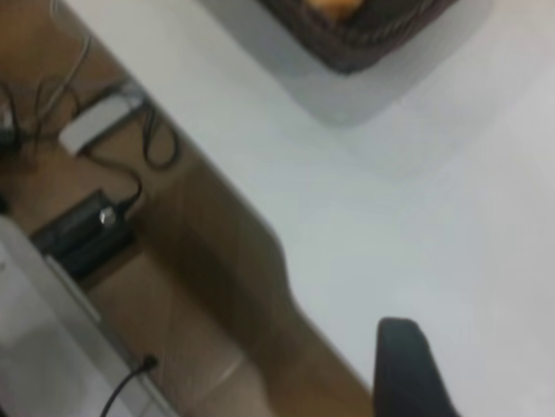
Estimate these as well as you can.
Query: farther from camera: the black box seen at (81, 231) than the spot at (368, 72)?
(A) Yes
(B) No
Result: (A) Yes
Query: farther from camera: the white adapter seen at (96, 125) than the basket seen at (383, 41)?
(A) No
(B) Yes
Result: (B) Yes
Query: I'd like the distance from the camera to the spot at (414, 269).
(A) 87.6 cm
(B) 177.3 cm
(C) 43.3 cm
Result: (C) 43.3 cm
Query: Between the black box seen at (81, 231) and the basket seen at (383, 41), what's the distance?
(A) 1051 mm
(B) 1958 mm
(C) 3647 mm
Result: (A) 1051 mm
